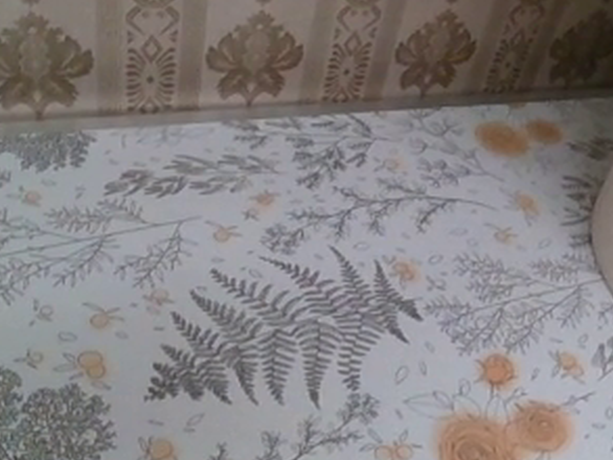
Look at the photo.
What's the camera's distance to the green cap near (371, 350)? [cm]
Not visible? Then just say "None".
None
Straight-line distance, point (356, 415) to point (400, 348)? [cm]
5 cm
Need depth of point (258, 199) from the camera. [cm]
50 cm
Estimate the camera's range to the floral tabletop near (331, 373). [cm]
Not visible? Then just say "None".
42 cm
